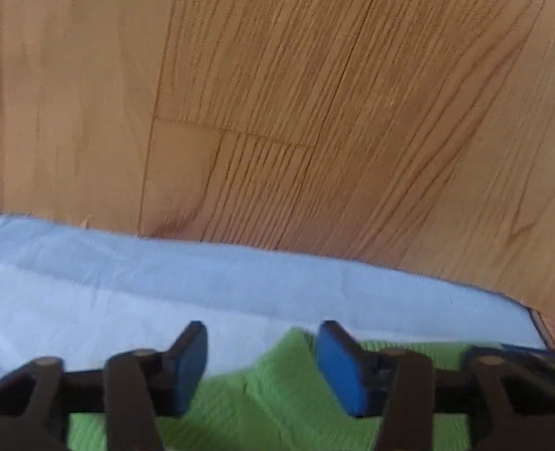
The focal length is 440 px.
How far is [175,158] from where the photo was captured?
22.8cm

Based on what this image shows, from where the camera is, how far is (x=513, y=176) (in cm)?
25.1

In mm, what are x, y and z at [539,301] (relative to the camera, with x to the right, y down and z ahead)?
(209, 60, 306)

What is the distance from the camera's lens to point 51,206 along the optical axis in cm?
23.5

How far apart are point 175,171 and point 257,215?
0.06m

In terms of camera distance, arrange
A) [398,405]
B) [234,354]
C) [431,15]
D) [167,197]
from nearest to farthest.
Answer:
[398,405]
[431,15]
[234,354]
[167,197]

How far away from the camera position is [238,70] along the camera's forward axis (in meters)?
0.20

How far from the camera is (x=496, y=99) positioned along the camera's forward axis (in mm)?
215

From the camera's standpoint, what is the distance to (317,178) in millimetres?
244

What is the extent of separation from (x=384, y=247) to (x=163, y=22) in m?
0.19

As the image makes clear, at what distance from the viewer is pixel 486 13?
0.597ft

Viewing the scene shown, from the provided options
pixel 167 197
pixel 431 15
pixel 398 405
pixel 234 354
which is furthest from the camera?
pixel 167 197

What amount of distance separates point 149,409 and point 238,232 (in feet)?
0.63

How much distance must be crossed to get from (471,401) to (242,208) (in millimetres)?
185

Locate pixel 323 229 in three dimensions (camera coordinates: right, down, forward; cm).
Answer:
(2.8, 0.3, 26.9)

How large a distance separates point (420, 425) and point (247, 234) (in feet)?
0.67

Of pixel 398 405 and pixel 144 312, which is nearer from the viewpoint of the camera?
pixel 398 405

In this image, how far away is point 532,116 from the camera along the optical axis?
0.728 ft

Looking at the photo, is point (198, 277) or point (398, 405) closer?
point (398, 405)

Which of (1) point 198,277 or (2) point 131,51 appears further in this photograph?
(1) point 198,277

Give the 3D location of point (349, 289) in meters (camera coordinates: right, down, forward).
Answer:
(0.045, 0.040, 0.273)

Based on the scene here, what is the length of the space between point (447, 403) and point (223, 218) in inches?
7.35

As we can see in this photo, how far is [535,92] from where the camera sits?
0.695 ft
